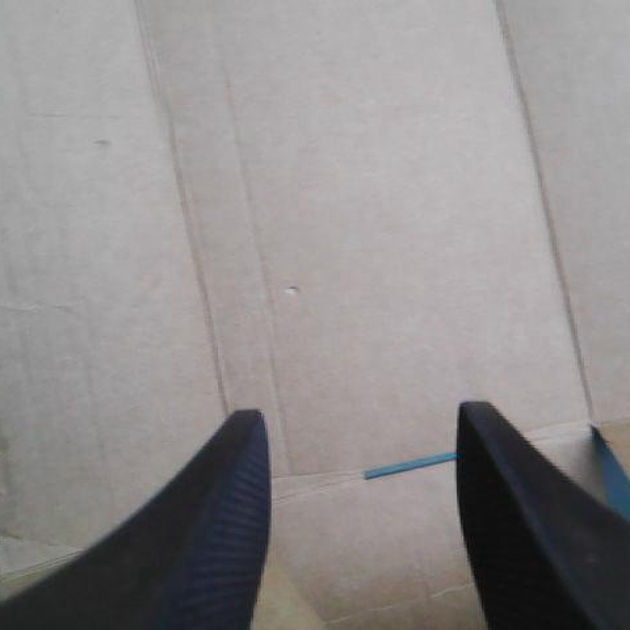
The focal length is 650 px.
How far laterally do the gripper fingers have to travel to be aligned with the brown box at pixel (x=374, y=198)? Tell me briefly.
Roughly 0.4 inches to the right.
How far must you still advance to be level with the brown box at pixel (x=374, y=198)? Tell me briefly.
About 8.5 inches, forward only.
